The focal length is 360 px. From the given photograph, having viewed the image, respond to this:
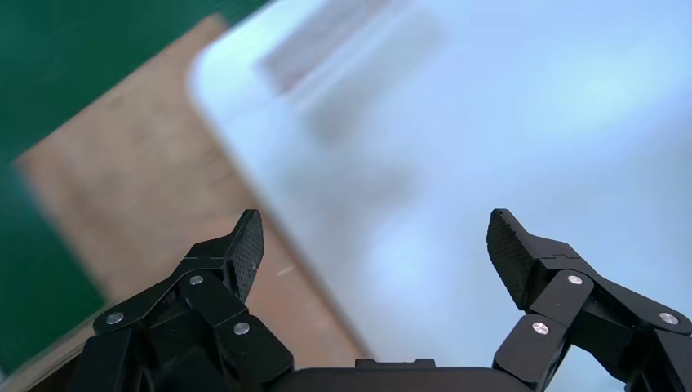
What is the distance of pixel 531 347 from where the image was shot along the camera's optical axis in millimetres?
79

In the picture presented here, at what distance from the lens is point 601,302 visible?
10.3 cm

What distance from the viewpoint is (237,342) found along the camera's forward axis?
82 mm

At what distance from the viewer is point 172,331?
3.81 inches

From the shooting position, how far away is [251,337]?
0.084 meters

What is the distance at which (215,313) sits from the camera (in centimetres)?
9.2

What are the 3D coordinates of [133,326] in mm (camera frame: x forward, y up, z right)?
(91, -32, -55)

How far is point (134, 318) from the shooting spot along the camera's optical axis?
0.092 metres

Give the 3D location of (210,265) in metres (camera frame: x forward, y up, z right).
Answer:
(0.116, -0.021, -0.045)

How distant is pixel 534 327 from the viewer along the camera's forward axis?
85mm

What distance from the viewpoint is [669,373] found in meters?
0.078
